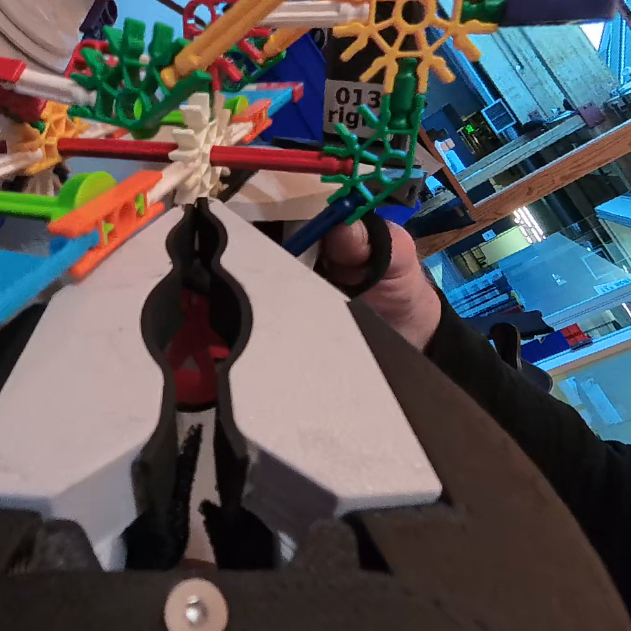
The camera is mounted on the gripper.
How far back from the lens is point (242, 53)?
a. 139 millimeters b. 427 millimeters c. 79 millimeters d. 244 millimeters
a
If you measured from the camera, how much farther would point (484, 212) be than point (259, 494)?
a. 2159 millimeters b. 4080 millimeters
b
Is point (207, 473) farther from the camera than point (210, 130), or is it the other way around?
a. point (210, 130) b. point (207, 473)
b
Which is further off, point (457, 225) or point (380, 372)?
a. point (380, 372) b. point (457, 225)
b
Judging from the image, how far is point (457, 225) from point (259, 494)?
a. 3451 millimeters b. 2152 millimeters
a
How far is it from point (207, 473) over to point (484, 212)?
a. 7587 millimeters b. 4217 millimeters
b
